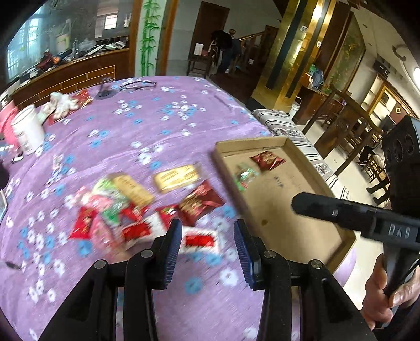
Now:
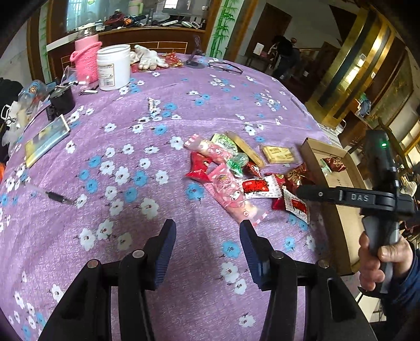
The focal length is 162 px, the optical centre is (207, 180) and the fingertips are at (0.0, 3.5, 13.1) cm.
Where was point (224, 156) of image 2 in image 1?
[101, 207]
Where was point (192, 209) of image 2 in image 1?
[83, 265]
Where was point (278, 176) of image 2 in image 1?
[164, 212]
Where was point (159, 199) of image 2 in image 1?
[63, 259]
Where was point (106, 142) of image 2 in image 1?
[28, 212]
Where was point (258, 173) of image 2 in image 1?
[138, 215]
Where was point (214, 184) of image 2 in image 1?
[96, 238]
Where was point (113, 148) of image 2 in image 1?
[32, 217]
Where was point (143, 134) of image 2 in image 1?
[48, 198]
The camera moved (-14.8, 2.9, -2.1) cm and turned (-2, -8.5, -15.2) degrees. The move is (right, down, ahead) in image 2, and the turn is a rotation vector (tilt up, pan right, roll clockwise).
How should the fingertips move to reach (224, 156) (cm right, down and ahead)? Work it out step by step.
Same point in image 1: (101, 207)
Lens distortion: too large to triangulate
Depth ≈ 23.2 cm
Right of the camera = (x - centre x) × depth / focal length = (224 - 207) × 23.2 / 162 = 2.4 cm
Down from the camera = (y - centre y) × depth / focal length = (156 - 180) × 23.2 / 162 = -3.4 cm
Offset = (right, down, depth) - fingertips = (2.4, -3.4, 23.2) - (0.0, 3.5, 13.1) = (2.4, -6.9, 10.1) cm
Between the fingers? no
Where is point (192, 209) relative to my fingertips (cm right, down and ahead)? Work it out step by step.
Same point in image 1: (83, 265)
Lens distortion: too large to triangulate
Depth ≈ 20.0 cm
Right of the camera = (x - centre x) × depth / focal length = (192 - 207) × 20.0 / 162 = -1.9 cm
Down from the camera = (y - centre y) × depth / focal length = (209 - 180) × 20.0 / 162 = 3.6 cm
Offset = (right, down, depth) - fingertips = (-1.9, 3.6, 20.0) - (0.0, 3.5, 13.1) = (-1.9, 0.1, 6.9) cm
Between the fingers? no
